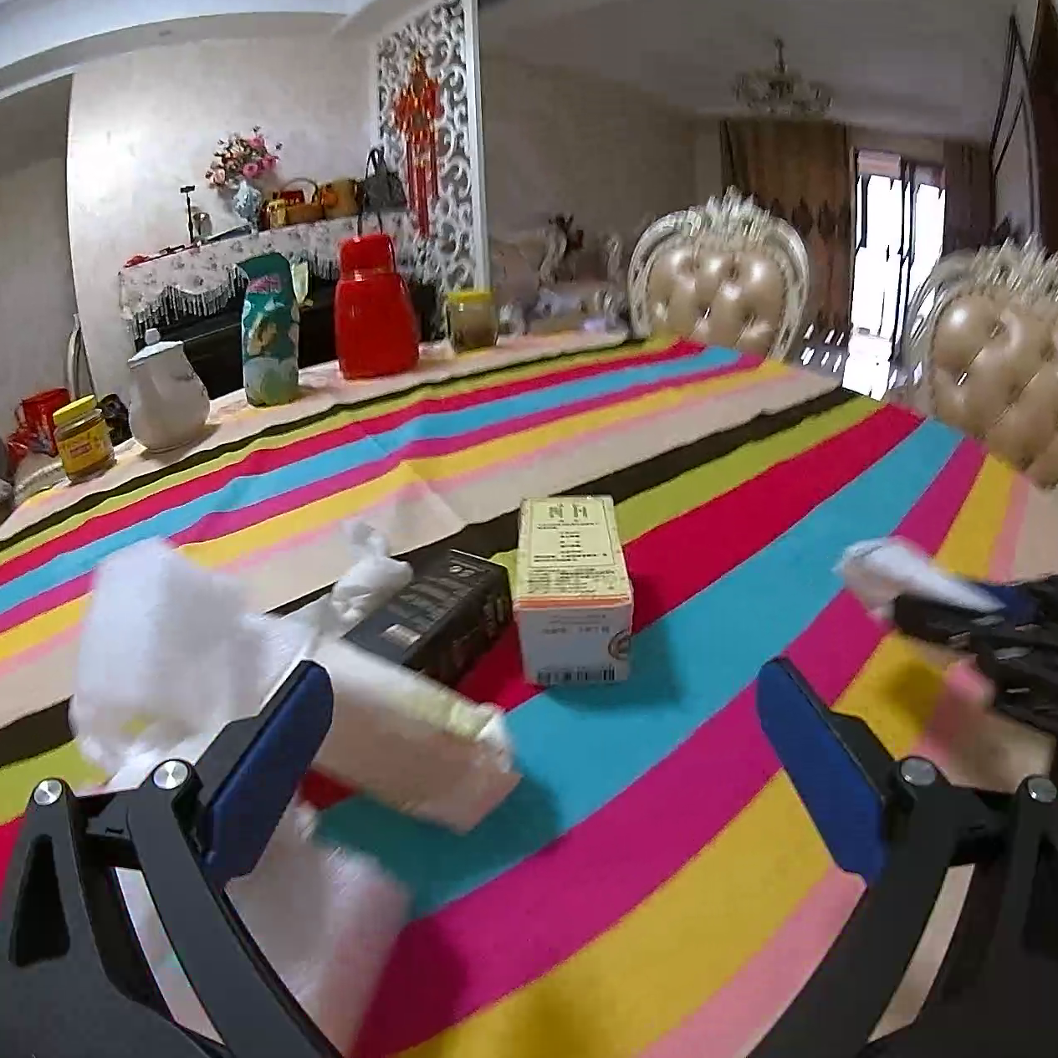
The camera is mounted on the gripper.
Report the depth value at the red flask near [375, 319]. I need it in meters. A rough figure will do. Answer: 0.75
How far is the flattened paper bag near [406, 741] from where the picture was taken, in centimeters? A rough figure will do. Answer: 15
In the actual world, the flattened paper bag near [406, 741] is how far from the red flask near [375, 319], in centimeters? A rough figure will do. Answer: 75
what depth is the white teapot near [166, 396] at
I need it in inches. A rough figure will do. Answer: 21
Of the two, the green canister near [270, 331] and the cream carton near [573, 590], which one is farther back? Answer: green canister
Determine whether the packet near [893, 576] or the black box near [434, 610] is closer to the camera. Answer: packet
